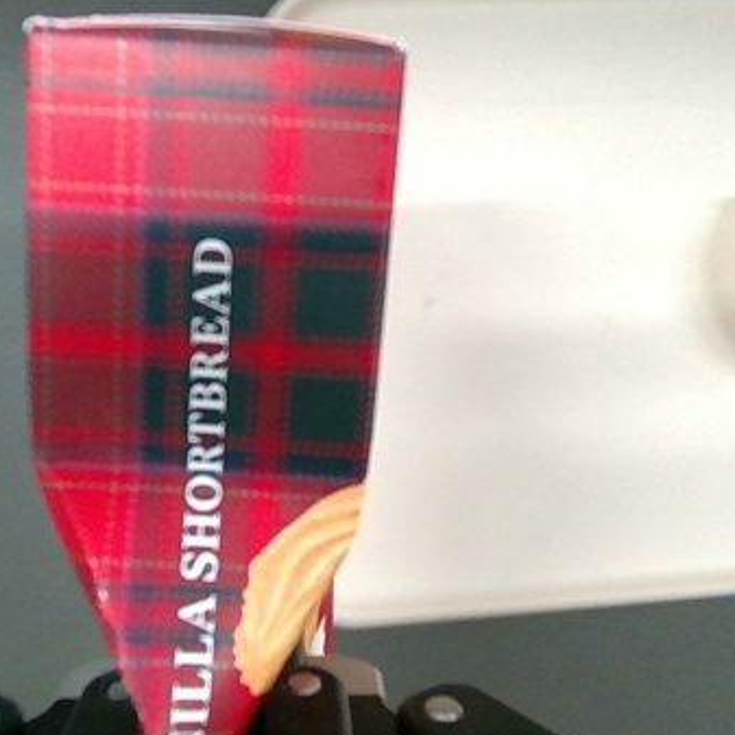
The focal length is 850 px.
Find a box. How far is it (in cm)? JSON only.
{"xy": [208, 352], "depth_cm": 9.1}
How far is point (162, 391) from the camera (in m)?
0.092
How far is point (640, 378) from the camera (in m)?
0.369
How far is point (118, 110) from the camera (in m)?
0.087
